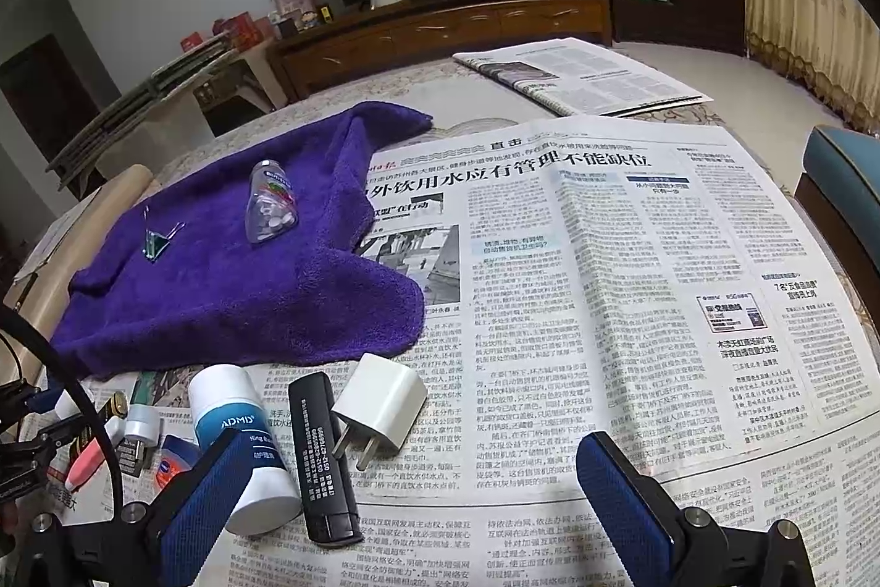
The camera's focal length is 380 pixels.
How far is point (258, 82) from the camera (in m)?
1.63
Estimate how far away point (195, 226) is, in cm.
32.2
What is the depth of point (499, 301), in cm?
18.4
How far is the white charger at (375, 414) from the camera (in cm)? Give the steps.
Physical size ~ 3.1 cm
Edge pixels: (340, 396), (408, 431)
Size in the image = sqrt((408 - 340)**2 + (431 - 396)**2) = 76 px
Distance = focal length * physical size / size in the image = 380 * 3.1 / 76 = 15.5 cm
